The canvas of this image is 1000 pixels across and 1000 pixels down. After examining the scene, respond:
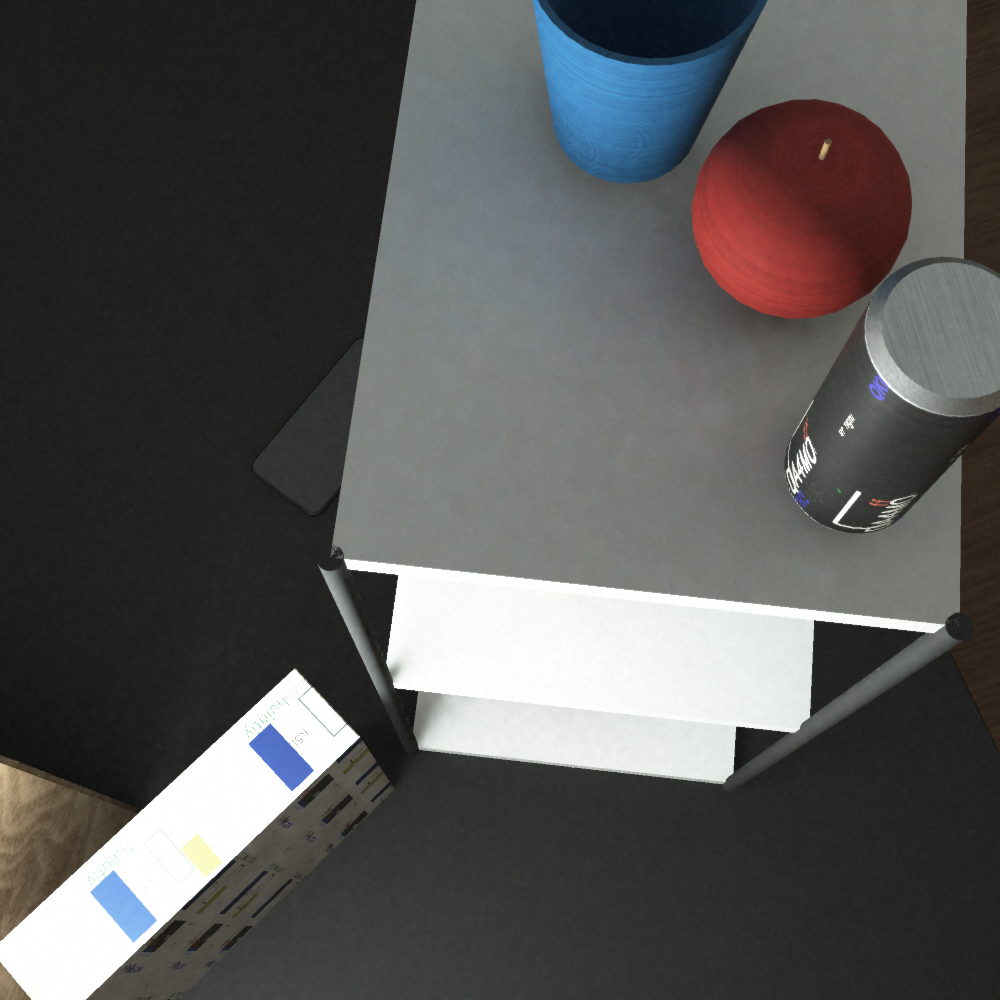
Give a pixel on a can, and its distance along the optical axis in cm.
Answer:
(900, 396), 42.0 cm

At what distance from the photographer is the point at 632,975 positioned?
101.2 centimetres

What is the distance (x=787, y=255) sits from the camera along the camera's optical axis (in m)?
0.508

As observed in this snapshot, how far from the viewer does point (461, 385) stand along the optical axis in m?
0.560

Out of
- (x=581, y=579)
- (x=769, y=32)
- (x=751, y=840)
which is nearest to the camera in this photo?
(x=581, y=579)

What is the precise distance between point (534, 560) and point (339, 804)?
424 millimetres

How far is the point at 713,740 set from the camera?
41.31 inches

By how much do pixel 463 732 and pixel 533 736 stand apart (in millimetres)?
53

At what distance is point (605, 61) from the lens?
0.491 m

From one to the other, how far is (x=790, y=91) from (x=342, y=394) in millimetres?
603

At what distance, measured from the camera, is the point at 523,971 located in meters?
1.013

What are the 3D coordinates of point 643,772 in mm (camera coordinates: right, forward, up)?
(107, 1042, -204)

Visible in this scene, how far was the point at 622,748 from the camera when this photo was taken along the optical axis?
1.047m

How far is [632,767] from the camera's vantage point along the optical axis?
104.3 cm

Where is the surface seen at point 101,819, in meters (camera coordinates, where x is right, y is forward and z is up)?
(-0.273, 0.953, -0.219)

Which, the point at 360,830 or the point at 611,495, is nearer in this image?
the point at 611,495

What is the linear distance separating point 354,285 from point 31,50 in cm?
37.7
